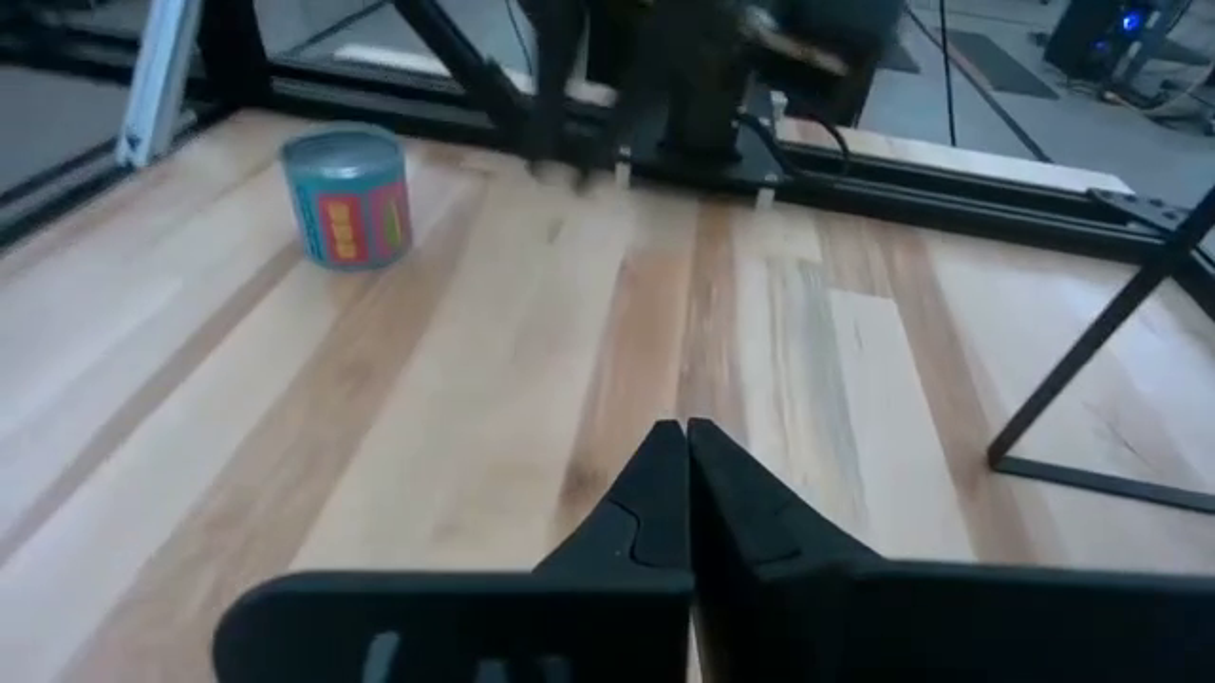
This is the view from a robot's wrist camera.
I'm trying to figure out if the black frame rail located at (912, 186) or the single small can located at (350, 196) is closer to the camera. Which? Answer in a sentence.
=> In this photo, of the black frame rail located at (912, 186) and the single small can located at (350, 196), the one closer to the camera is the single small can.
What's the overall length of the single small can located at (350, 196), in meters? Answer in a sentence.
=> Along its longest axis, the single small can located at (350, 196) measures 0.087 meters.
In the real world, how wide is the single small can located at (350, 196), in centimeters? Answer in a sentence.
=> The single small can located at (350, 196) is approximately 5.9 centimeters in width.
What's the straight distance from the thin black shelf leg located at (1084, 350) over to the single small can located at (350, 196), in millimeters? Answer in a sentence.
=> As the crow flies, the thin black shelf leg located at (1084, 350) to the single small can located at (350, 196) is 350 millimeters.
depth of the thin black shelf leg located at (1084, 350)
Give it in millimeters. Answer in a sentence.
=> The range from the camera to the thin black shelf leg located at (1084, 350) is 245 millimeters.
